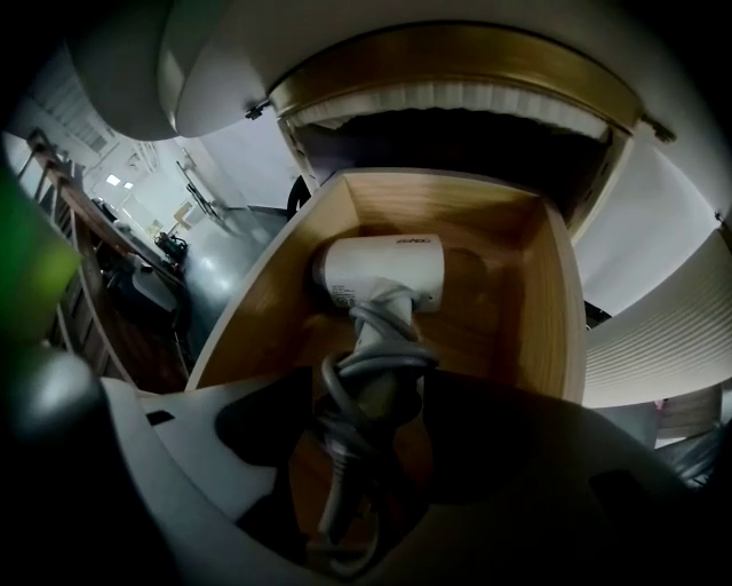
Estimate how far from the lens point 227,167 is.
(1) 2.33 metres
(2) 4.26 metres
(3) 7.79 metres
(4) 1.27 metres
(4) 1.27 metres

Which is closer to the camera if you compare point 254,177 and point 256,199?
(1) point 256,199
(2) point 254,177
(2) point 254,177

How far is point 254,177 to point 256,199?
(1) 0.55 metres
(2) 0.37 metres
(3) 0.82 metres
(2) 0.37 metres

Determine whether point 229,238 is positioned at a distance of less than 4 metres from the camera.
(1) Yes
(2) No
(1) Yes

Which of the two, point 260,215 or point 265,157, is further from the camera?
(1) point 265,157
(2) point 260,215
(2) point 260,215

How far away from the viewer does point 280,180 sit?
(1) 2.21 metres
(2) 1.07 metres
(2) 1.07 metres

